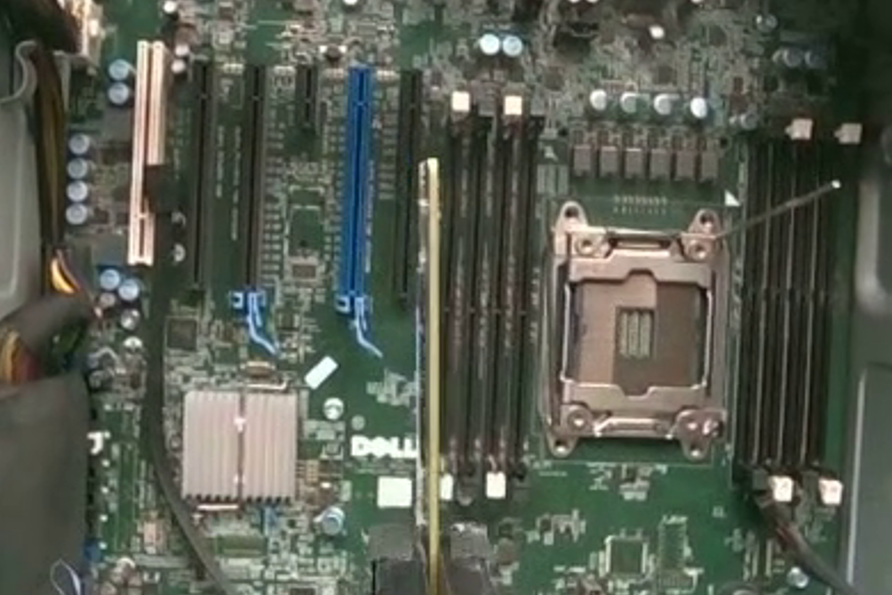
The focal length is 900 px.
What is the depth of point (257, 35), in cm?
36.4
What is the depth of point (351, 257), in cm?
35.7
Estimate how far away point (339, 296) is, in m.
0.355
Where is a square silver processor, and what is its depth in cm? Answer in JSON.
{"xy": [641, 296], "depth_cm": 36.9}
